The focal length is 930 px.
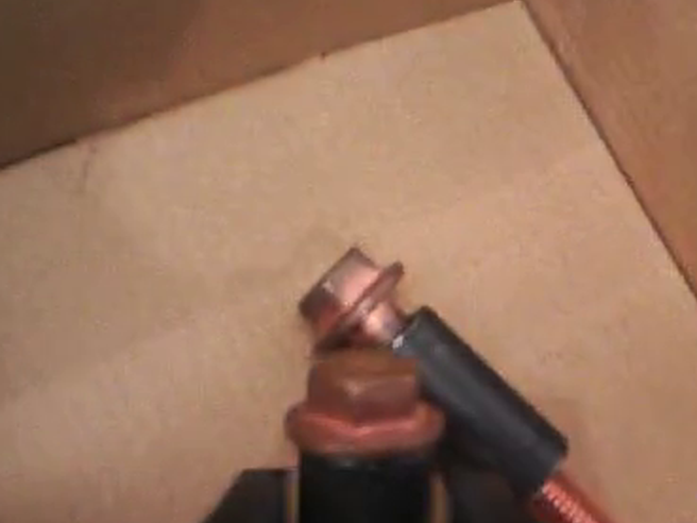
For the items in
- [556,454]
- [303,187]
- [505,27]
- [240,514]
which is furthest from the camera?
[505,27]

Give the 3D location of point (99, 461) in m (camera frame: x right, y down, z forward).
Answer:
(-0.037, 0.030, 0.140)

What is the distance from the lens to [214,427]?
0.476 feet

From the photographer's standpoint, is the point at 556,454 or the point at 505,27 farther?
the point at 505,27

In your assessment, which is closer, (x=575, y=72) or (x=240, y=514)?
(x=240, y=514)

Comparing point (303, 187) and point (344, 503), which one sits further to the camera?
point (303, 187)

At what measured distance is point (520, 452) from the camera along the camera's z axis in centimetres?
14.0

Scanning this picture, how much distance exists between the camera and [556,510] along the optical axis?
143 millimetres

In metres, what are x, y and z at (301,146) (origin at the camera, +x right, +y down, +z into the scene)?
(-0.008, -0.020, 0.163)

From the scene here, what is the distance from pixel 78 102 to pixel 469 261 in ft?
0.232

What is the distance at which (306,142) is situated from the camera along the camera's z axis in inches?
6.45

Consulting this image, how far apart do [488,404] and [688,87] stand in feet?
0.210

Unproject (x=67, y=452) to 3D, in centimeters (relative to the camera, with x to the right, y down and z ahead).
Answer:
(-4.2, 2.8, 13.9)

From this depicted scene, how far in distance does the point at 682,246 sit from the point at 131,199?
10.0 centimetres

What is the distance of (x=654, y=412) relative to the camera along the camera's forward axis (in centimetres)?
16.7

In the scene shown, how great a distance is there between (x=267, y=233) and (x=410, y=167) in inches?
1.17

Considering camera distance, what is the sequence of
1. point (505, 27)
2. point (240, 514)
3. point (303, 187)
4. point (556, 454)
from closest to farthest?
point (240, 514) < point (556, 454) < point (303, 187) < point (505, 27)

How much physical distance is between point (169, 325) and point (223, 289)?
0.011m

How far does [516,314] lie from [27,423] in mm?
83

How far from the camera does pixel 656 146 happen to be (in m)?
0.169

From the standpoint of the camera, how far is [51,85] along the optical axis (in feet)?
0.440

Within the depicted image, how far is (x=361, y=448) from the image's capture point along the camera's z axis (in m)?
0.101

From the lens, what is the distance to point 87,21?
12.5 centimetres
